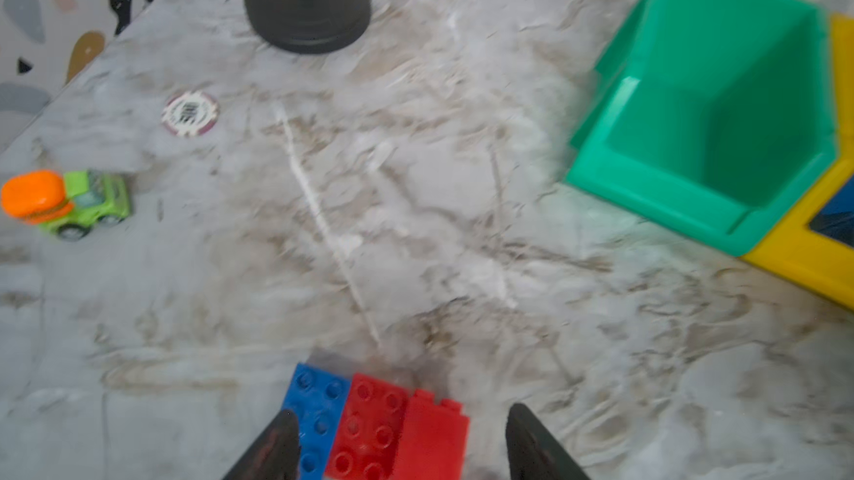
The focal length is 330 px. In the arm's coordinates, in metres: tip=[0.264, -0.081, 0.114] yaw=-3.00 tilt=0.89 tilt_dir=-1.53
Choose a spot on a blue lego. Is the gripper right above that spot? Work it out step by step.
Blue lego: pixel (317, 393)
Spot straight below the gripper: (382, 408)
Gap right in the image ≈ -0.035 m
Gap up in the image ≈ 0.007 m
Image right, in the arm's axes = (cos(yaw), sin(yaw)) = (cos(-3.00), sin(-3.00)) = (-0.990, -0.141)
Image up, in the arm's axes = (-sin(yaw), cos(yaw)) = (0.141, -0.990)
Move = gap right × image right + gap up × image up = -0.035 × (-0.990, -0.141) + 0.007 × (0.141, -0.990) = (0.036, -0.002) m
New position = tip + move = (0.264, -0.081) + (0.036, -0.002) = (0.300, -0.083) m
Distance to move = √(0.036² + (-0.002)²) = 0.036 m
Lined up (within 0.02 m)? 0.036 ≥ 0.02, so no
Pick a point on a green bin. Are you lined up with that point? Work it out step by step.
Green bin: pixel (702, 140)
Spot straight below the gripper: (382, 408)
Gap right in the image ≈ 0.268 m
Gap up in the image ≈ 0.188 m
Image right, in the arm's axes = (cos(yaw), sin(yaw)) = (cos(-3.00), sin(-3.00)) = (-0.990, -0.141)
Image up, in the arm's axes = (-sin(yaw), cos(yaw)) = (0.141, -0.990)
Move = gap right × image right + gap up × image up = 0.268 × (-0.990, -0.141) + 0.188 × (0.141, -0.990) = (-0.239, -0.224) m
New position = tip + move = (0.264, -0.081) + (-0.239, -0.224) = (0.025, -0.305) m
Distance to move = √((-0.239)² + (-0.224)²) = 0.328 m
Lined up (within 0.02 m)? 0.328 ≥ 0.02, so no
